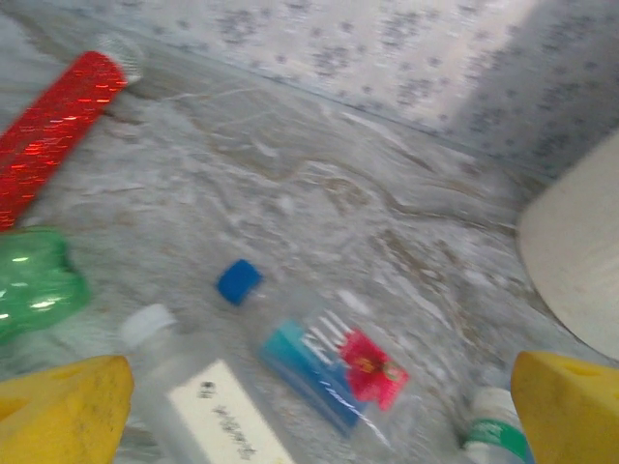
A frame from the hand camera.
Q1. Would moving the gripper leftward in the image take it from the white-labelled bottle near (218, 411) toward the green bottle near (34, 280)? Answer in JSON.
A1. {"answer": "yes"}

Q2. If I put my fingers on the left side of the green bottle near (34, 280), from the camera's view, are they between the green bottle near (34, 280) and the white-labelled bottle near (218, 411)? Answer in JSON.
A2. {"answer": "no"}

